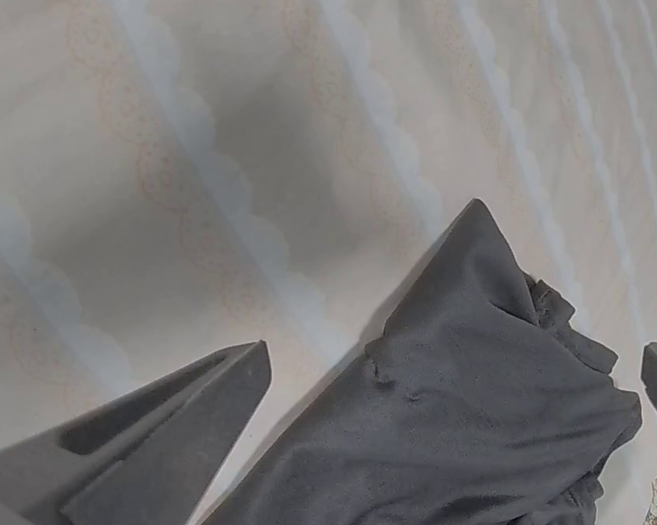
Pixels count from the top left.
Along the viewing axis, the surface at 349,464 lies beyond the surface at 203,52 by 6 cm.
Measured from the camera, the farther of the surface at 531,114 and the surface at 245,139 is the surface at 531,114.
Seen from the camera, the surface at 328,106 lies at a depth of 17 cm.
